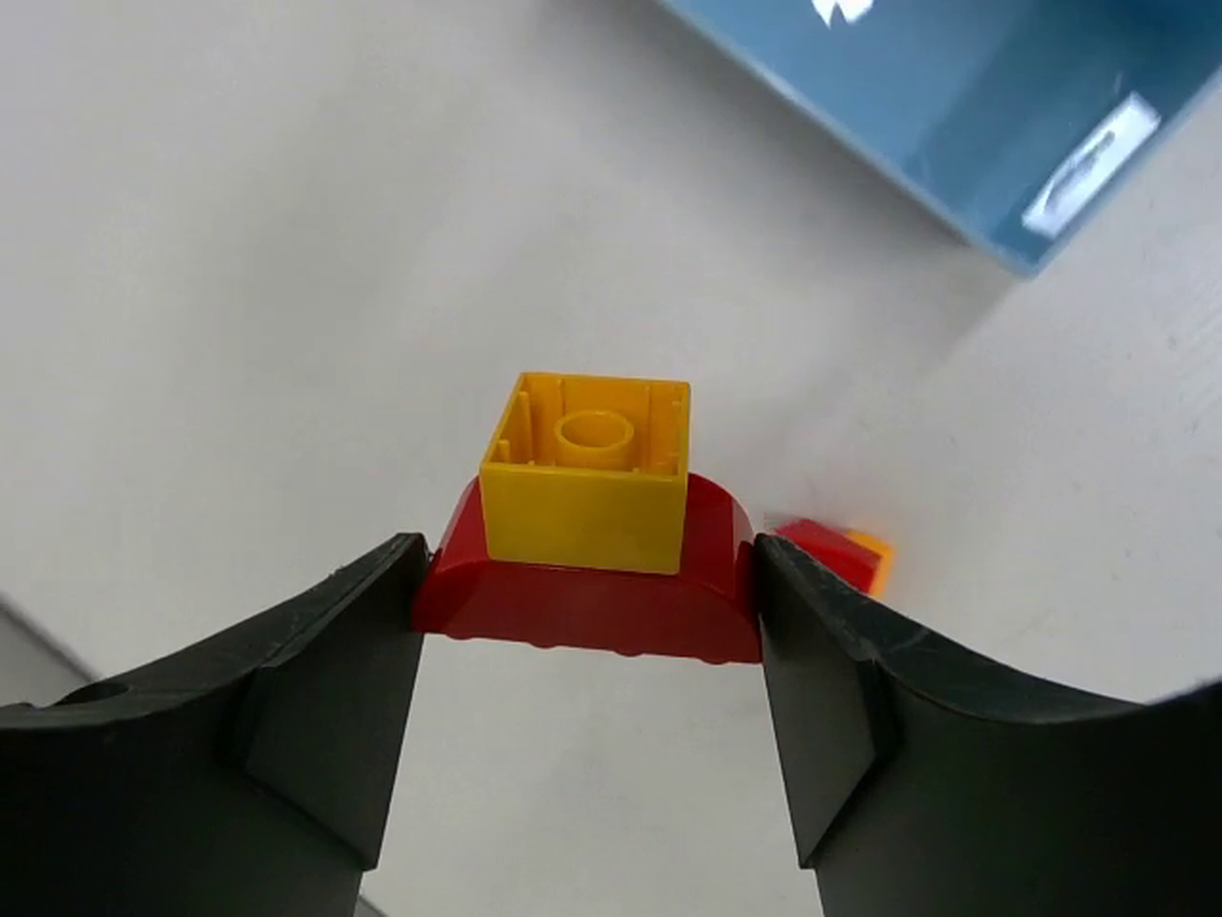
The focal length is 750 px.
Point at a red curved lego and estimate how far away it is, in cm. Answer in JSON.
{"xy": [694, 612], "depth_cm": 12.6}
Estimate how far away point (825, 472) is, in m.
0.272
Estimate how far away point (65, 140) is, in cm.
32.9
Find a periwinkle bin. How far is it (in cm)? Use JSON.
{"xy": [1007, 109], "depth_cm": 22.0}
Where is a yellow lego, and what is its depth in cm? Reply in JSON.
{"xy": [583, 469], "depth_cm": 12.0}
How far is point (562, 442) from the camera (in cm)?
12.2
